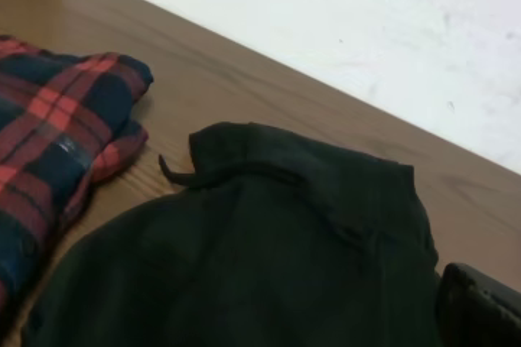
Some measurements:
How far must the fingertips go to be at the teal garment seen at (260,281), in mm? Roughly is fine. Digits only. 166
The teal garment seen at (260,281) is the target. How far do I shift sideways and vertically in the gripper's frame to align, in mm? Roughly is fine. 31 to the right, 113 down
